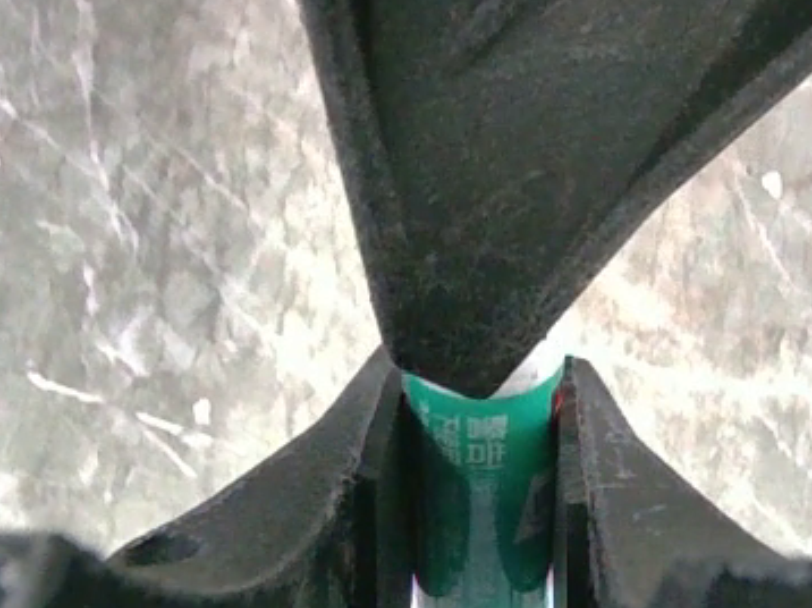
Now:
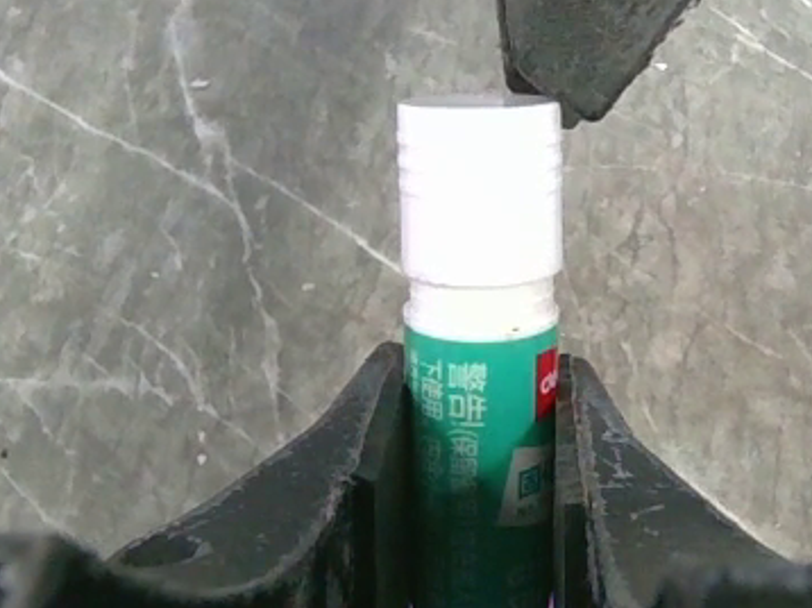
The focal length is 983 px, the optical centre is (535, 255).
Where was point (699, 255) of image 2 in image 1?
out of view
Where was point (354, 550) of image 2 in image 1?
on the gripper
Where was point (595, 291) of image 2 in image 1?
hidden
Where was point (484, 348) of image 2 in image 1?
moved
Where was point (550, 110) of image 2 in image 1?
moved
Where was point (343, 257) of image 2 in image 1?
out of view
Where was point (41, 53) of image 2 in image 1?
out of view
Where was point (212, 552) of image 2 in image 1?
on the gripper
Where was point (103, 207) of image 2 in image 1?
out of view
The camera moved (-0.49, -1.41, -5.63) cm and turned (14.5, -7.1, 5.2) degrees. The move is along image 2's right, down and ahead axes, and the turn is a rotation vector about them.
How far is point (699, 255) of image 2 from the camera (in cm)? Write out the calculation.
In image 1: out of view, so can't triangulate
Depth by eye ≈ 48.7 cm
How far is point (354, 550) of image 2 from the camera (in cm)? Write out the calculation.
In image 1: it moves with the camera, so can't triangulate
Depth by eye ≈ 7.6 cm
